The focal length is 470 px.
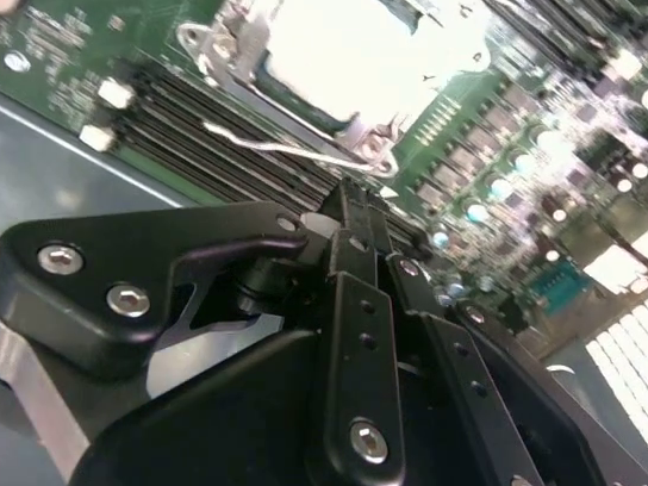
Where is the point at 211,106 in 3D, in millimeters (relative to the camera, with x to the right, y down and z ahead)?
(-45, -54, 187)

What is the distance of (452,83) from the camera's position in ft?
0.609

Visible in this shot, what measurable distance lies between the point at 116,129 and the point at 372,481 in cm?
16.8

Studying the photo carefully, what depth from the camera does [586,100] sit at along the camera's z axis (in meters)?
0.190

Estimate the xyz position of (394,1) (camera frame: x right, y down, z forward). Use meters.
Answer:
(0.025, -0.085, 0.165)

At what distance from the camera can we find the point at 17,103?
0.619ft

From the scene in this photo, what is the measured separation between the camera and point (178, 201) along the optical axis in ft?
0.685

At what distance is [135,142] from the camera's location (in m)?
0.195

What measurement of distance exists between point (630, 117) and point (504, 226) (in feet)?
0.222

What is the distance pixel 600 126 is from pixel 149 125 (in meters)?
0.186

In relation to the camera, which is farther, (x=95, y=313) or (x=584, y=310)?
(x=584, y=310)

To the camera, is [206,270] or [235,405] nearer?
[235,405]

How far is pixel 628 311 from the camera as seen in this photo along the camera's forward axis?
20.5 centimetres

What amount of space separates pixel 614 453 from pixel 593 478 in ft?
0.036

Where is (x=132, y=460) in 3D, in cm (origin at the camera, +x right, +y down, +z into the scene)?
(-2.2, 2.5, 5.4)

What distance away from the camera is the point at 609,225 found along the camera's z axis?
8.23 inches

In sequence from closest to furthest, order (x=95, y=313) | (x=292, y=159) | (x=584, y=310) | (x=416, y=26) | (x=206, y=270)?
1. (x=95, y=313)
2. (x=206, y=270)
3. (x=416, y=26)
4. (x=292, y=159)
5. (x=584, y=310)

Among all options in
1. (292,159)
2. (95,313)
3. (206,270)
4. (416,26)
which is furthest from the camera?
(292,159)

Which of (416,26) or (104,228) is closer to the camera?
(104,228)

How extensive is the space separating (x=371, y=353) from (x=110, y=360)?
0.041 meters

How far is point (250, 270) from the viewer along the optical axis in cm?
10.5

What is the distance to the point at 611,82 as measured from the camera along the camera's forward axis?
6.62 inches
